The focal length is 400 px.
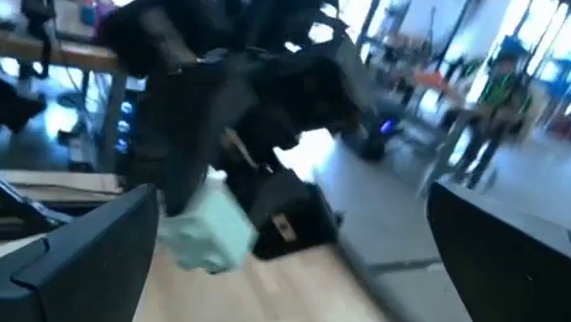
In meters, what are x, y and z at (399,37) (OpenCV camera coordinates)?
(0.949, -1.029, 3.363)

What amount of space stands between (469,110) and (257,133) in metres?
3.43

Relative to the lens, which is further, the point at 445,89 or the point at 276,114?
the point at 445,89

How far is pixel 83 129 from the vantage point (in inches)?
81.03

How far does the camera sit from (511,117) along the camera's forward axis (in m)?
3.35

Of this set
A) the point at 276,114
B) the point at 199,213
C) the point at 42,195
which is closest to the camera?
the point at 199,213

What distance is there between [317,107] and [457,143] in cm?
341.3

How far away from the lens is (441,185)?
0.10 m

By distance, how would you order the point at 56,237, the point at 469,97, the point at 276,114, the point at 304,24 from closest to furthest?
1. the point at 56,237
2. the point at 276,114
3. the point at 304,24
4. the point at 469,97

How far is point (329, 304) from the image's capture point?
67.9 cm

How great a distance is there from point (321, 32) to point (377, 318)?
549mm

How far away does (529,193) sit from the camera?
3395 millimetres

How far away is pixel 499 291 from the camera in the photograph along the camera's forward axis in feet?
0.28

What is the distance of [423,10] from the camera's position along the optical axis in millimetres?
3334

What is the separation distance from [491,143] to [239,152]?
353.0cm

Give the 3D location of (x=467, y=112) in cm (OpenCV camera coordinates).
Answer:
(146.7, -39.9, 331.6)

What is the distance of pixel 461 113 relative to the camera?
10.898 feet

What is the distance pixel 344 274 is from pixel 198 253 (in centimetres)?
63.1

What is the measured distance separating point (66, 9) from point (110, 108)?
1.702 feet

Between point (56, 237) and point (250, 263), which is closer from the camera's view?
point (56, 237)

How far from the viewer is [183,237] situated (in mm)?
166

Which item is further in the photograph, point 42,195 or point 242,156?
point 42,195

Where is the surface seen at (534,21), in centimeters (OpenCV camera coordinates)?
(227.3, -127.5, 371.7)
